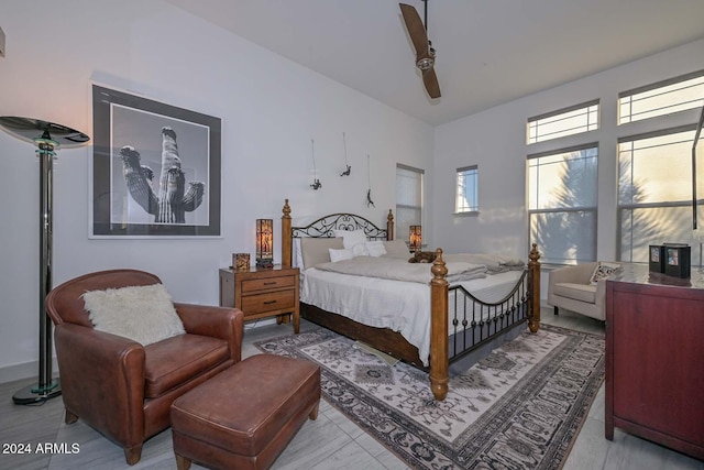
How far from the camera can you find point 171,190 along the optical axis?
2.93m

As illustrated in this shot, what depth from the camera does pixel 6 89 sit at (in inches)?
86.3

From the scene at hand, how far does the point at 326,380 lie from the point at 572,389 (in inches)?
72.7

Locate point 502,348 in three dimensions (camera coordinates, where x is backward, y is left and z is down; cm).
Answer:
(-291, -150, 113)

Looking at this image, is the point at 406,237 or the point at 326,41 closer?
the point at 326,41

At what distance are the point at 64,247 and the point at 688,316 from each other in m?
4.12

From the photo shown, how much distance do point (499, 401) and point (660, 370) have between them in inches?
34.8

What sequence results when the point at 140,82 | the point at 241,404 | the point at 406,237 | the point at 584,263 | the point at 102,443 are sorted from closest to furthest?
1. the point at 241,404
2. the point at 102,443
3. the point at 140,82
4. the point at 584,263
5. the point at 406,237

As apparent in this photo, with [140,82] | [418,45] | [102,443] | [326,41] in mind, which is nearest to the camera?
[102,443]

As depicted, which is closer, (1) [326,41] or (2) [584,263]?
(1) [326,41]

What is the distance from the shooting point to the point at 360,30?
3.24 metres

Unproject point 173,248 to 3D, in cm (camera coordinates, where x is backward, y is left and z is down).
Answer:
(-295, 181, 13)

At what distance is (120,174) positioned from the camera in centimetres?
263

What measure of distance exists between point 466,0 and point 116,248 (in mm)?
4005

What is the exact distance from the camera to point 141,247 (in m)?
2.76

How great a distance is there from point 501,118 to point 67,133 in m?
5.70

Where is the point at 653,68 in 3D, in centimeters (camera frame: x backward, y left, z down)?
(-365, -379, -208)

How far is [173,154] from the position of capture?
2947 millimetres

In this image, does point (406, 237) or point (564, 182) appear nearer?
point (564, 182)

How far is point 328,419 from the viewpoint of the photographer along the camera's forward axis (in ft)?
5.95

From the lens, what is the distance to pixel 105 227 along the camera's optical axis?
255cm

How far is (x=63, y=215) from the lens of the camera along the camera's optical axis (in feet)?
7.86

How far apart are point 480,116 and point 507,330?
408 centimetres
